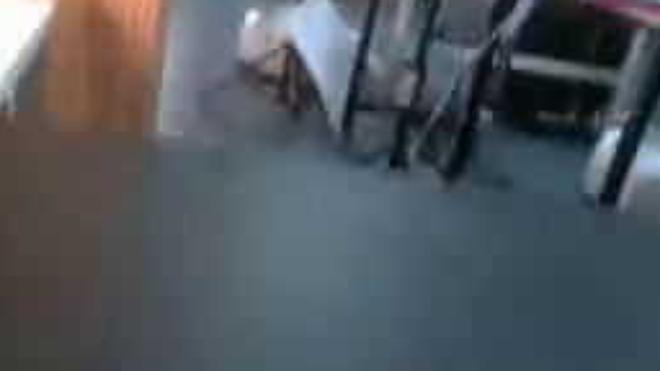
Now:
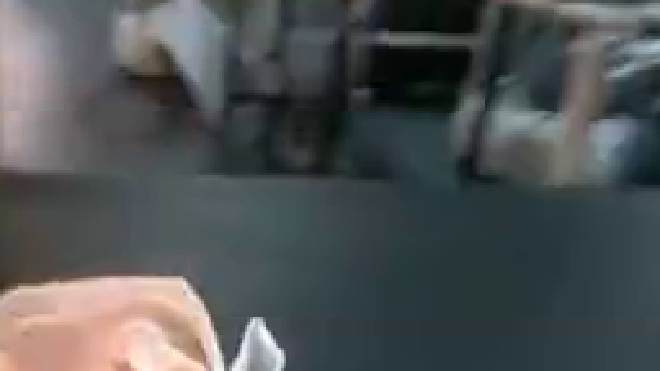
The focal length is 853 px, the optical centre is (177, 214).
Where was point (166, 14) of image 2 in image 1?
[296, 14]
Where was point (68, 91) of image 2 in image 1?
[189, 80]
